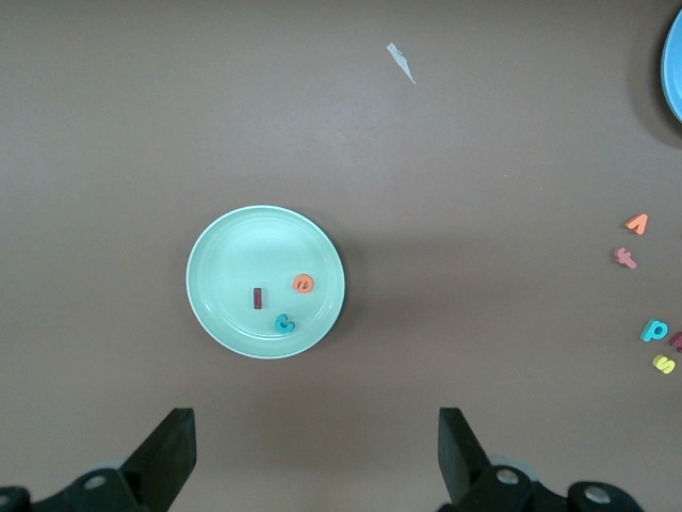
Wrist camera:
gripper axis vs the green plate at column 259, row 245: inside 0.046 m?
A: No
B: Yes
A

What's the spacing between the jaw tips and the paper scrap?
A: 2.059 m
B: 0.960 m
C: 0.208 m
D: 0.447 m
D

Approach-axis distance from fingertips to the green plate, please.
A: 0.699 m
B: 0.366 m
B

